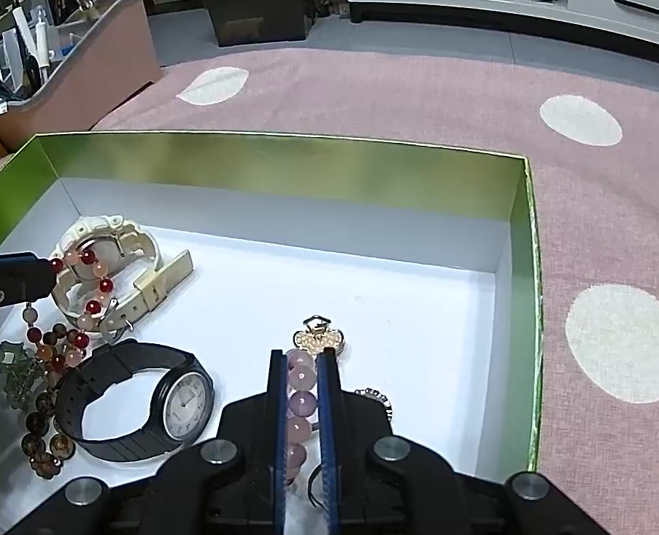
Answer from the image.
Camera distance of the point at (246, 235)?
~24.3 centimeters
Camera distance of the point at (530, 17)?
~136.9 centimeters
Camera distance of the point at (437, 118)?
~31.8 centimeters
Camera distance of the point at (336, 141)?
~18.2 centimeters
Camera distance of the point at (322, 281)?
~22.5 centimeters
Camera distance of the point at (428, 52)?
~137.5 centimeters
